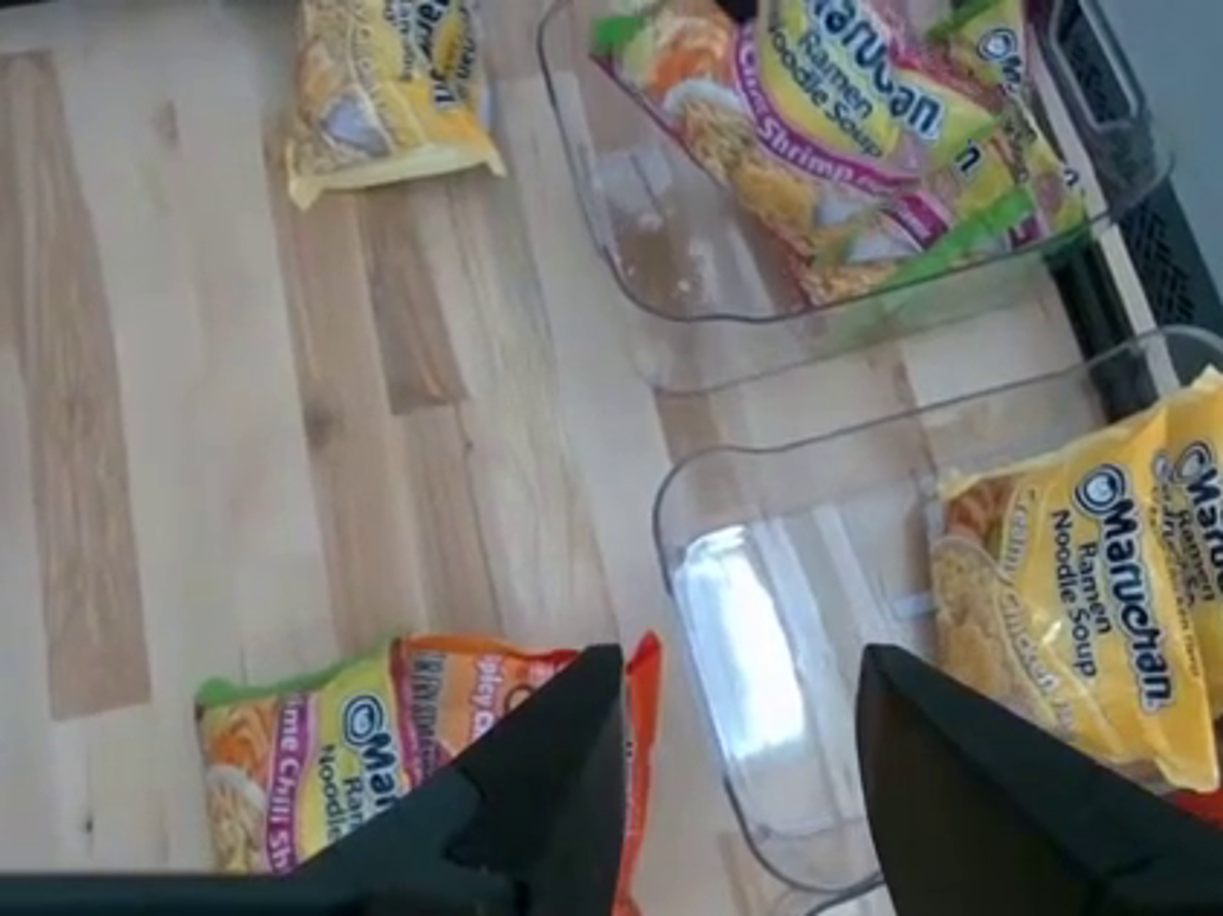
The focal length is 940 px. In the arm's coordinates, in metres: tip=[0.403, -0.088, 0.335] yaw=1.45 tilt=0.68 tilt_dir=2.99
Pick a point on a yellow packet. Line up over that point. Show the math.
Yellow packet: pixel (1140, 607)
Going straight down, the gripper lands at: (656, 802)
Gap right in the picture: about 0.183 m
Gap up in the picture: about 0.069 m
Picture right, in the arm's axes = (cos(yaw), sin(yaw)) = (cos(1.45), sin(1.45)) = (0.121, 0.993)
Picture up, in the arm's axes = (-sin(yaw), cos(yaw)) = (-0.993, 0.121)
Move = gap right * picture right + gap up * picture up = 0.183 * (0.121, 0.993) + 0.069 * (-0.993, 0.121) = (-0.046, 0.190) m
Goal = tip + move = (0.403, -0.088) + (-0.046, 0.190) = (0.357, 0.102) m
Length of the move = sqrt((-0.046)^2 + 0.190^2) = 0.195 m
Lined up before the move (within 0.02 m)? 0.195 >= 0.02, so no
